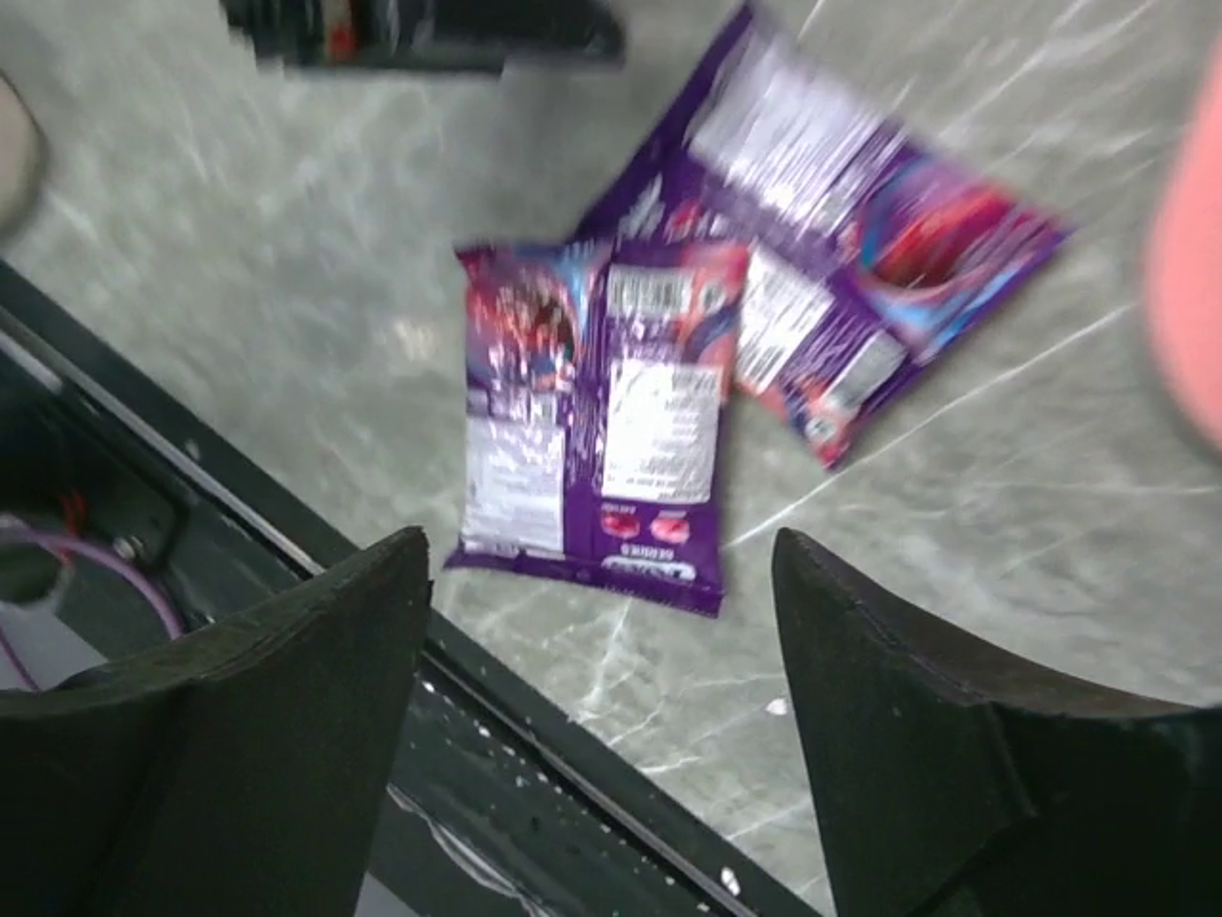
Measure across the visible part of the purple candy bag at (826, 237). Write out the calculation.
Actual size ~ 15.5 cm
Edges: (676, 98), (943, 346)
Size in the image = sqrt((943 - 676)**2 + (346 - 98)**2) = 364 px
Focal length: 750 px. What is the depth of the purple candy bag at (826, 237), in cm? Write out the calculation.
Distance from the camera = focal length * actual size / size in the image = 750 * 15.5 / 364 = 31.9 cm
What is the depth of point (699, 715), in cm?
37.0
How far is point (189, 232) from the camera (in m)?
0.42
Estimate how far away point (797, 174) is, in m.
0.31
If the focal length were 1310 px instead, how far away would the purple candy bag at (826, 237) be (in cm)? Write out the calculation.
Distance from the camera = focal length * actual size / size in the image = 1310 * 15.5 / 364 = 55.8 cm
